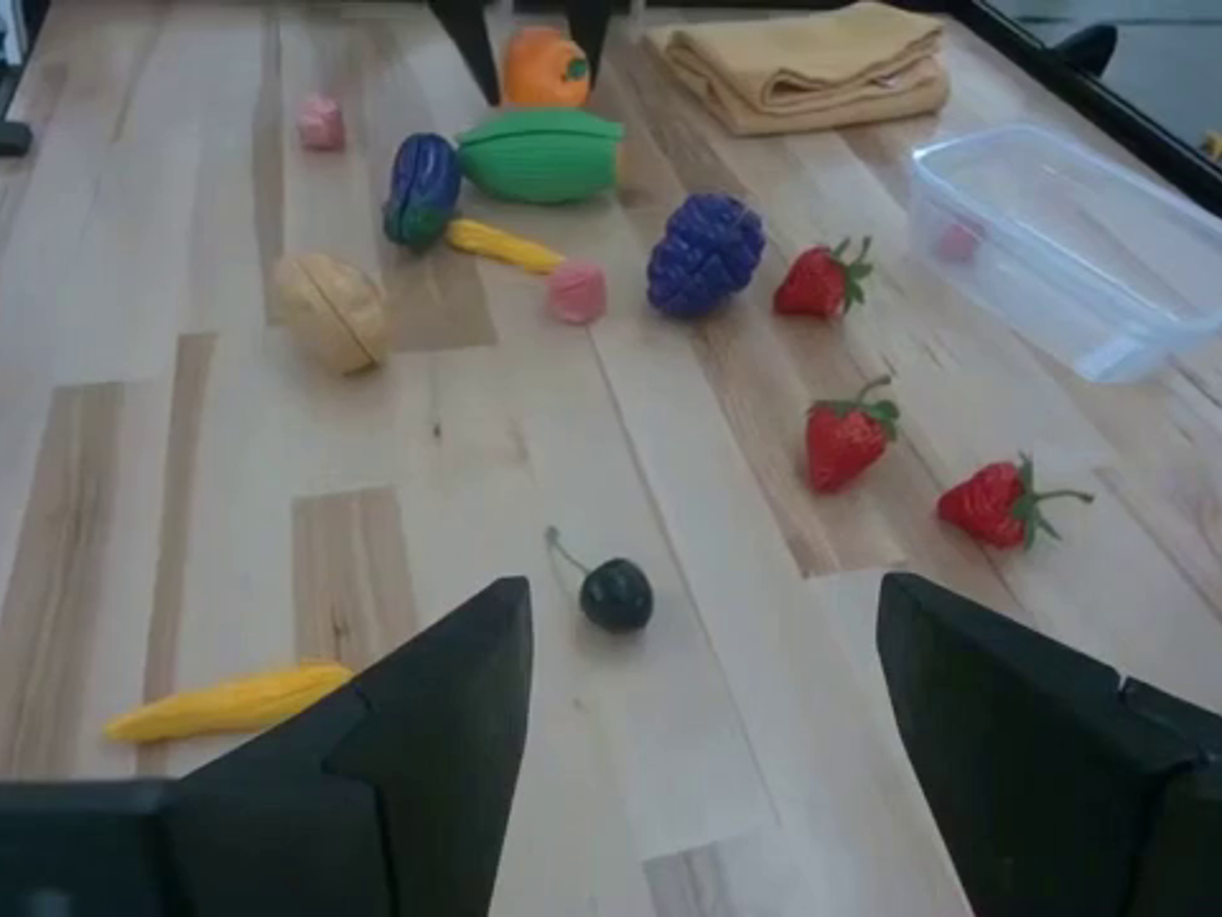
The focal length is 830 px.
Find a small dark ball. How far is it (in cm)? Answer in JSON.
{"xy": [617, 597], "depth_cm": 27.1}
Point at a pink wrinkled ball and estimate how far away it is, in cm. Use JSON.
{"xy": [579, 304], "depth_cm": 38.5}
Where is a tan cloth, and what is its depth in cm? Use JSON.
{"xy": [838, 67], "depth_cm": 56.3}
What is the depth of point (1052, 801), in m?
0.070
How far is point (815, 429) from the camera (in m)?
0.336
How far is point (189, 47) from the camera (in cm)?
53.6
